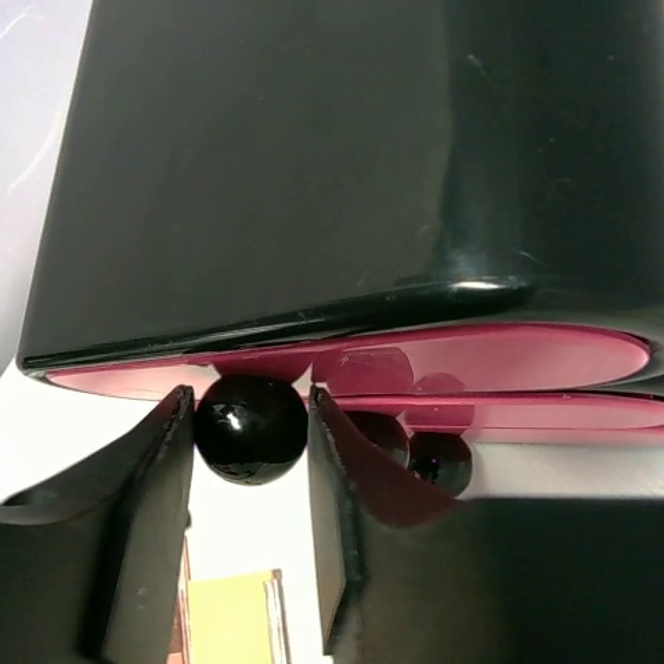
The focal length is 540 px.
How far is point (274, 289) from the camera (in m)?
0.101
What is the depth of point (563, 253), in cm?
7.7
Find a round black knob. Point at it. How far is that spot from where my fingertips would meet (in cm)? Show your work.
Where the fingertips would meet: at (254, 400), depth ≈ 14.9 cm
Round black knob: at (251, 421), depth ≈ 13.2 cm
Forward = object depth - fingertip depth = 13.2 - 14.9 = -1.7 cm
Right of the fingertips ≈ 0.0 cm
Down from the fingertips ≈ 0.3 cm
Total distance = √(forward² + right² + down²) = √((-1.7)² + 0.0² + 0.3²) = 1.7 cm
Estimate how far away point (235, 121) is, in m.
0.123
